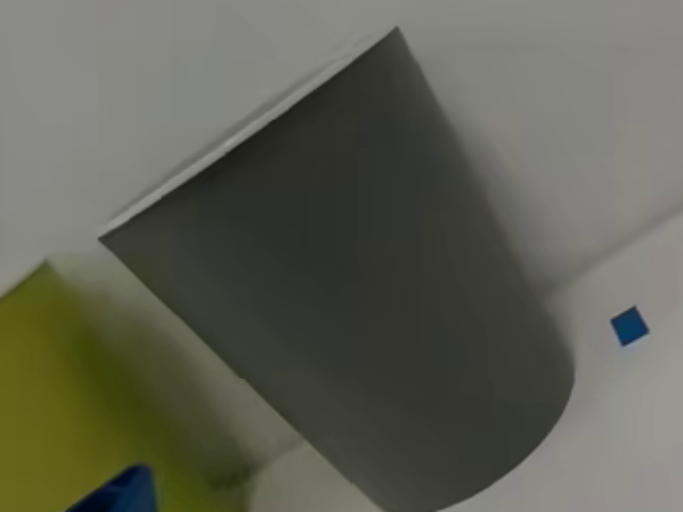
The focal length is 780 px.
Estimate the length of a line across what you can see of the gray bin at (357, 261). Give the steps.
Physical size ≈ 15.7 cm
Edges: (257, 387), (495, 220)
Size in the image = √((495 - 257)² + (387 - 220)²) = 291 px
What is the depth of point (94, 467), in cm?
44.9
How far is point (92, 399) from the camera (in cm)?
46.1
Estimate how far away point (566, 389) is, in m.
0.458
